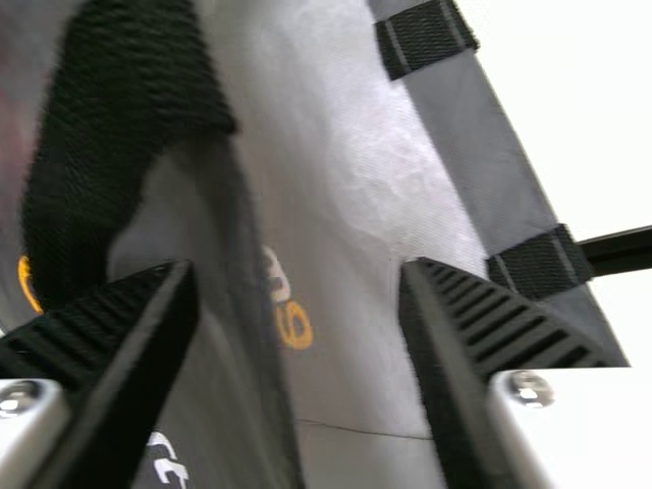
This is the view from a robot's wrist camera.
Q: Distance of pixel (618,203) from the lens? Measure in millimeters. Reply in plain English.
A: Looks like 413 millimetres.
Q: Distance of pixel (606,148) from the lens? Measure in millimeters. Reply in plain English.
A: Looks like 409 millimetres.
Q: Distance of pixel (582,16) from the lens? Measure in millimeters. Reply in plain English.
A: Looks like 397 millimetres.
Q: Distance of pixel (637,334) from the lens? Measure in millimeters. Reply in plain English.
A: Looks like 430 millimetres.
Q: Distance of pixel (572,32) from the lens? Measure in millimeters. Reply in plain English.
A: Looks like 407 millimetres.
